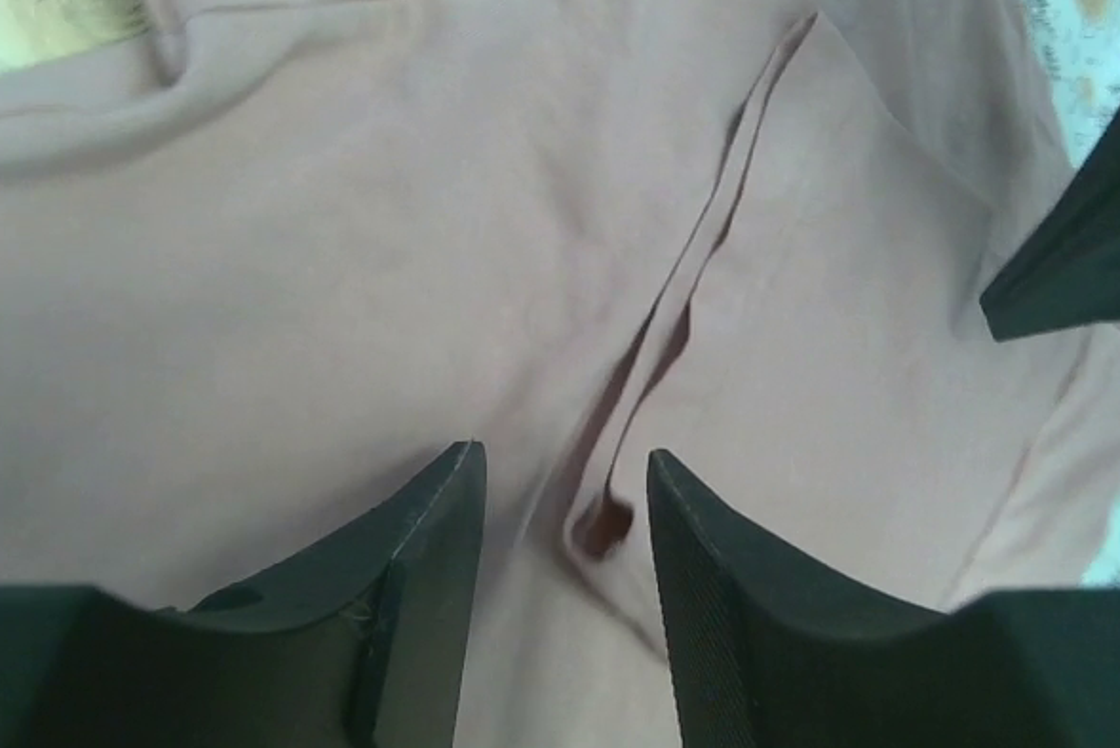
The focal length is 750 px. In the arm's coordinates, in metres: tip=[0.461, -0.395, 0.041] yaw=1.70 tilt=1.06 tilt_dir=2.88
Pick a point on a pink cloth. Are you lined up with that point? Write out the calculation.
Pink cloth: at (350, 223)
Where the gripper would land if lowered vertically: (510, 458)
Gap right in the picture: about -0.038 m
Gap up in the picture: about 0.046 m
Picture right, in the arm's axes = (cos(yaw), sin(yaw)) = (cos(1.70), sin(1.70)) = (-0.129, 0.992)
Picture up, in the arm's axes = (-sin(yaw), cos(yaw)) = (-0.992, -0.129)
Move = gap right * picture right + gap up * picture up = -0.038 * (-0.129, 0.992) + 0.046 * (-0.992, -0.129) = (-0.041, -0.044) m
New position = tip + move = (0.461, -0.395) + (-0.041, -0.044) = (0.420, -0.439) m
Distance to move = sqrt((-0.041)^2 + (-0.044)^2) = 0.060 m
Lined up (within 0.02 m)? 0.060 >= 0.02, so no
